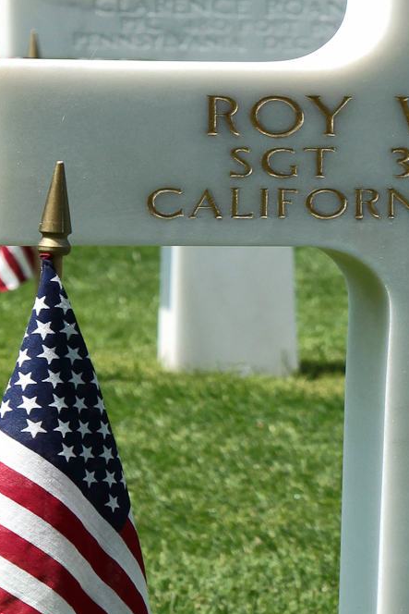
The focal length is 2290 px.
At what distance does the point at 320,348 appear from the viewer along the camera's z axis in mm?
15446

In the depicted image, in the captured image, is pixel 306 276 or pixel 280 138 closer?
pixel 280 138

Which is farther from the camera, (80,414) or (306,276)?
(306,276)

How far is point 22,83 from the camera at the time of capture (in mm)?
4702

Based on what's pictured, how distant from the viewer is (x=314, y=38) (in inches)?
512

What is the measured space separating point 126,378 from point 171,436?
197cm

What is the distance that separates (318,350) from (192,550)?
5910mm

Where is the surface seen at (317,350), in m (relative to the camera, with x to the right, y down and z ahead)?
(0.76, 0.29, 15.37)

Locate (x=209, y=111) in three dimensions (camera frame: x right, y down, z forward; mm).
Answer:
(10, -416, 4879)

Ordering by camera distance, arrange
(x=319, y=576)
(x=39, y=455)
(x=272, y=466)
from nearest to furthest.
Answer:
1. (x=39, y=455)
2. (x=319, y=576)
3. (x=272, y=466)

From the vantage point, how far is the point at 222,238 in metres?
4.92

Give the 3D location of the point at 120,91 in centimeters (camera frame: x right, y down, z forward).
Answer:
(-17, -45, 477)

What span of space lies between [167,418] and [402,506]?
23.9ft

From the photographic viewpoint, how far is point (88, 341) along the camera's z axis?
15466mm

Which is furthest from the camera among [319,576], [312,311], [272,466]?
[312,311]

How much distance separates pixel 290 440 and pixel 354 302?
6506 millimetres

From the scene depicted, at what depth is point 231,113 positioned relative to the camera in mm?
4902

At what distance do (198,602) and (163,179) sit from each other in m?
3.99

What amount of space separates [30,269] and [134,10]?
1762 millimetres

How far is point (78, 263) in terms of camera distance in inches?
787

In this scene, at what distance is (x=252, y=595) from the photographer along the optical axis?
28.5 ft

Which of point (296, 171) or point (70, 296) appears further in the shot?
point (70, 296)

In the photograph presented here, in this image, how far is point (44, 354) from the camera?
4529 millimetres
